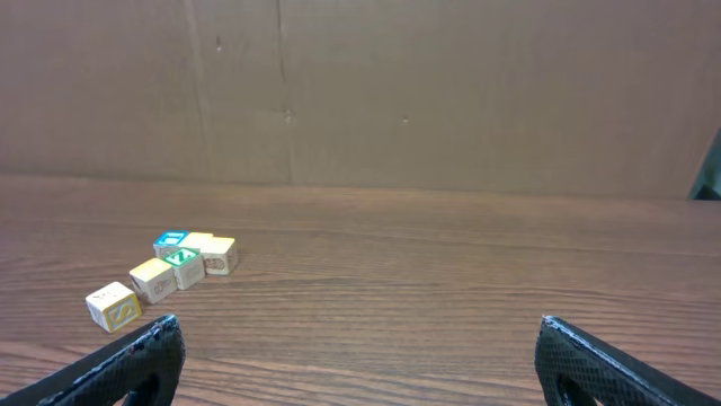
Query: For someone behind the camera facing the same way, is the pale wooden block at column 219, row 252 on their left-hand side?
Result: yes
Query: To centre the cream cube at column 114, row 305 by trimming the frame, which side should I trim, right or left?
Result: right
